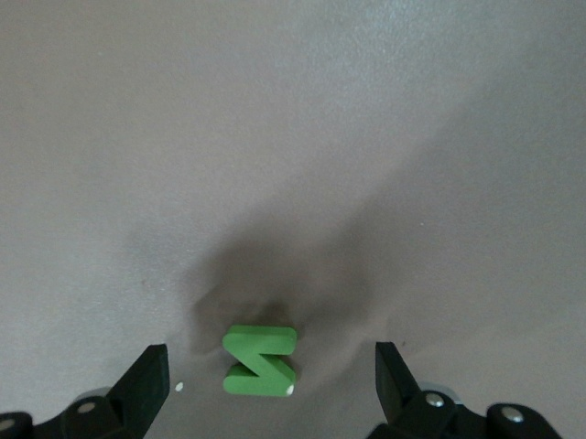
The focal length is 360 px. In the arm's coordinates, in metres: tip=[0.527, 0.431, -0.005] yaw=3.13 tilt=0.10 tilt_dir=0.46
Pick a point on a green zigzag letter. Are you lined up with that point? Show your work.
Green zigzag letter: at (260, 361)
Spot straight below the gripper: (271, 349)
Offset right in the picture ≈ -0.003 m
Offset up in the picture ≈ 0.000 m
Picture right, in the arm's axes = (cos(yaw), sin(yaw)) = (cos(3.13), sin(3.13)) = (-1.000, 0.012)
Picture up, in the arm's axes = (-sin(yaw), cos(yaw)) = (-0.012, -1.000)
Move = offset right * picture right + offset up * picture up = -0.003 * (-1.000, 0.012) + 0.000 * (-0.012, -1.000) = (0.003, 0.000) m
Target = tip + move = (0.527, 0.431) + (0.003, 0.000) = (0.530, 0.431) m
Length of the move = sqrt(0.003^2 + 0.000^2) = 0.003 m
Lined up (within 0.02 m)? 0.003 < 0.02, so yes
